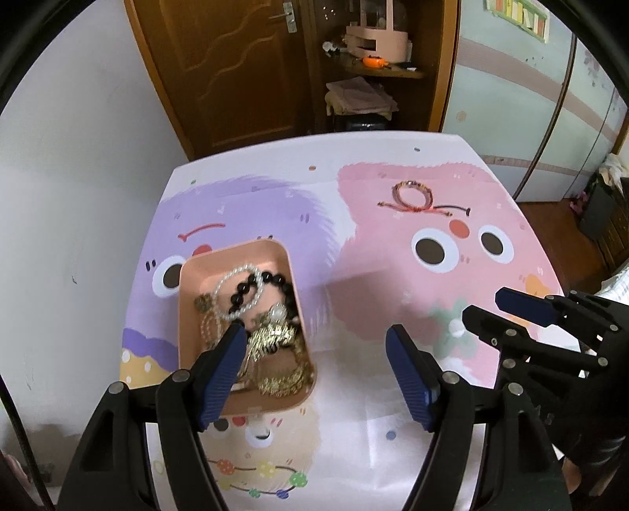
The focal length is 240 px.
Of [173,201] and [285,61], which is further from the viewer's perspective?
[285,61]

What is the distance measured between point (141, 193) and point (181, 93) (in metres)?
0.653

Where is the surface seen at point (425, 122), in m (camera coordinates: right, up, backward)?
(0.426, 0.543, -0.724)

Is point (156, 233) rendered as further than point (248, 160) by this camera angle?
No

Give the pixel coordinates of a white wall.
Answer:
(79, 177)

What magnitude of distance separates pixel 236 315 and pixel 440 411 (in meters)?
0.219

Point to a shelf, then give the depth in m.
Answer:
(377,71), 0.592 m

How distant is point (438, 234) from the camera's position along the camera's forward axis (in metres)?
0.296

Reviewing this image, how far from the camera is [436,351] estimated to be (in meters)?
0.222

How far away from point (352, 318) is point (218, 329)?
0.148 meters

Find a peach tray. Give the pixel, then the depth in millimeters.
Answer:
(189, 315), 241 millimeters

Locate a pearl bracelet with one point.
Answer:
(224,283)

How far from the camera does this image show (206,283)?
0.285 m

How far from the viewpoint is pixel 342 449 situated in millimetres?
182

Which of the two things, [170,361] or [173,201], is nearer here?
[170,361]

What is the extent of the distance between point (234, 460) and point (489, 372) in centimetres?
28.8

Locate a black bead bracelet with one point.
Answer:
(271,281)

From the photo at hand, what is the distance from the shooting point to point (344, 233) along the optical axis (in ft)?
1.014

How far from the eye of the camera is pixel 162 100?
3.067ft

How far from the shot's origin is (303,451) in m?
0.184

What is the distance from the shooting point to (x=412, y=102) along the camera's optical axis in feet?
2.491

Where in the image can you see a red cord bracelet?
(413, 195)

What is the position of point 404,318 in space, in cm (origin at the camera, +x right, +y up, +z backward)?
(9.9, -5.6, -24.5)
